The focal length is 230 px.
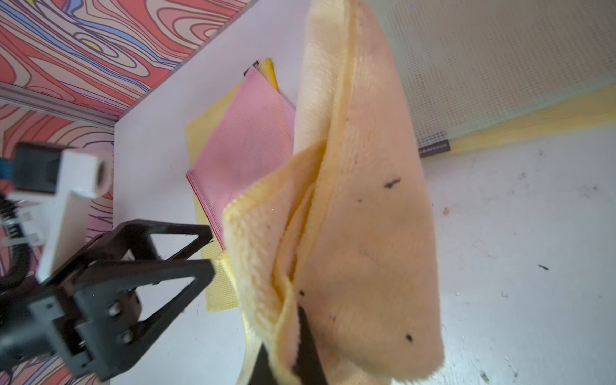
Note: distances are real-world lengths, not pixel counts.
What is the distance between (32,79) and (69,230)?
2.111 ft

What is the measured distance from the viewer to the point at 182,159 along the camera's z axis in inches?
18.82

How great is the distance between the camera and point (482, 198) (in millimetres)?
228

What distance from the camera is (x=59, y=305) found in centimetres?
14.2

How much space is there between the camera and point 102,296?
145 millimetres

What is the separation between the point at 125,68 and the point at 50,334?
1.883 feet

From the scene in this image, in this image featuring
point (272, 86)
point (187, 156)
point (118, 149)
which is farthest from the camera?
point (118, 149)

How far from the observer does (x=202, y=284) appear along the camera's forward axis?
0.185m

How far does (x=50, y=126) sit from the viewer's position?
563 millimetres

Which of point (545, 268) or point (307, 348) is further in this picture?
point (545, 268)

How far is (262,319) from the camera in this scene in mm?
71

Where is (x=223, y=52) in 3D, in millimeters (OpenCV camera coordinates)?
(-168, -259, 446)

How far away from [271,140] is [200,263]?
222mm

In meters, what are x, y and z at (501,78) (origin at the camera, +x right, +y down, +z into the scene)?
(0.182, -0.100, 0.225)

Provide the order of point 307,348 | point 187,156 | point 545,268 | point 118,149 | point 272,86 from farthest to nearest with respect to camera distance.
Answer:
point 118,149 > point 187,156 > point 272,86 > point 545,268 > point 307,348

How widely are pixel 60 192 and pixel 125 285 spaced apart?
7.5cm

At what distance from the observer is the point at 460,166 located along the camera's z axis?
9.38 inches

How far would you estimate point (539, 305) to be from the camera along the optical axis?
0.205 metres

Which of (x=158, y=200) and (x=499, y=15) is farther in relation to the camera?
(x=158, y=200)

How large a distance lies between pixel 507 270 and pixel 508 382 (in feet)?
0.288

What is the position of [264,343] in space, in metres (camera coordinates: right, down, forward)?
(-0.013, 0.042, 0.069)

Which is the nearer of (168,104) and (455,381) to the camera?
(455,381)

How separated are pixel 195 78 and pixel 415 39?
42.9cm
